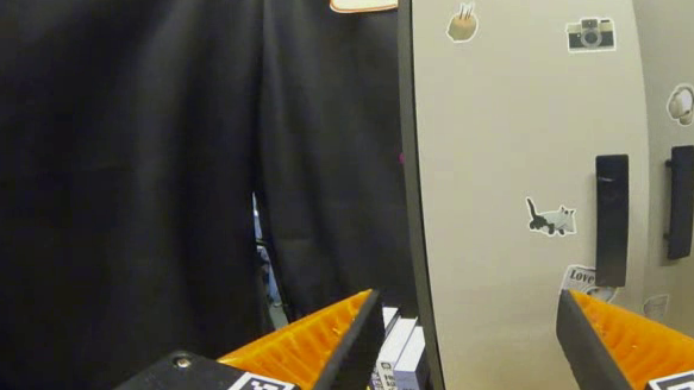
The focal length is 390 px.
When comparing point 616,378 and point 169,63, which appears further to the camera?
point 169,63

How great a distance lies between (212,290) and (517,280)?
551 mm

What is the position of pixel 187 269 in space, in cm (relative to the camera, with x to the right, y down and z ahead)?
(-29.0, 15.5, 62.8)

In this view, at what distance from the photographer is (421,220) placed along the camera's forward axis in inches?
16.36

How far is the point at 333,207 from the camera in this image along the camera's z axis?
84.0 centimetres

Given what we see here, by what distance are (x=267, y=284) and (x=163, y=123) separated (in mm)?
493

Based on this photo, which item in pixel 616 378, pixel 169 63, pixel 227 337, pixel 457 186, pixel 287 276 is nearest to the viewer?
pixel 616 378

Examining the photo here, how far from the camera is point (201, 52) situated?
632 mm

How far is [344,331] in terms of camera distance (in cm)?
12.8

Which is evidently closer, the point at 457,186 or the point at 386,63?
the point at 457,186

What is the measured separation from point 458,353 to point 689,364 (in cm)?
40.6

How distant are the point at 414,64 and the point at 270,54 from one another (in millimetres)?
503

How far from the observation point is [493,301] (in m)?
0.394

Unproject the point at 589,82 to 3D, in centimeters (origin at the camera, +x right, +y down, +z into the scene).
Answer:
(21.3, -11.1, 27.3)

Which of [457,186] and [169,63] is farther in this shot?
[169,63]

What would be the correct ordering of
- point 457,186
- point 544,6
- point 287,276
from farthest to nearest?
point 287,276 > point 457,186 > point 544,6

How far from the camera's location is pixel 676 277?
0.997ft

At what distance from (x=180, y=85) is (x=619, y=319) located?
679 millimetres

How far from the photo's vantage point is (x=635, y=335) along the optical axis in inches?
3.54

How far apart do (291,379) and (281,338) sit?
0.081ft

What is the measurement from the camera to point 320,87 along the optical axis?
78.5cm

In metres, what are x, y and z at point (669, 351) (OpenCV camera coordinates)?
(0.087, 0.061, 0.075)

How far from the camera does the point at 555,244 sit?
34.2 centimetres
